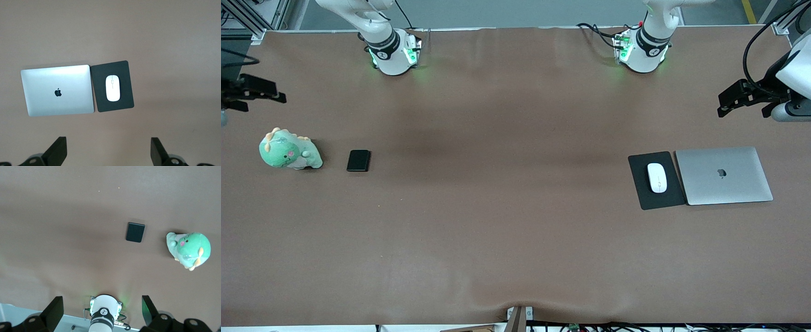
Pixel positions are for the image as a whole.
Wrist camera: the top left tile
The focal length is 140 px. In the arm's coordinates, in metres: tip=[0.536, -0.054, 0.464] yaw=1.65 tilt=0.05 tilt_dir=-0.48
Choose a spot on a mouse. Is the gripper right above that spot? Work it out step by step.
Mouse: pixel (113, 88)
Spot straight below the gripper: (117, 91)
Gap right in the picture ≈ -0.020 m
Gap up in the picture ≈ 0.014 m
Picture right, in the arm's axes = (cos(yaw), sin(yaw)) = (cos(1.65), sin(1.65)) = (-0.079, 0.997)
Picture up, in the arm's axes = (-sin(yaw), cos(yaw)) = (-0.997, -0.079)
Move = gap right × picture right + gap up × picture up = -0.020 × (-0.079, 0.997) + 0.014 × (-0.997, -0.079) = (-0.012, -0.021) m
Target = tip + move = (0.536, -0.054) + (-0.012, -0.021) = (0.524, -0.075) m
Distance to move = √((-0.012)² + (-0.021)²) = 0.024 m
Lined up (within 0.02 m)? 0.024 ≥ 0.02, so no
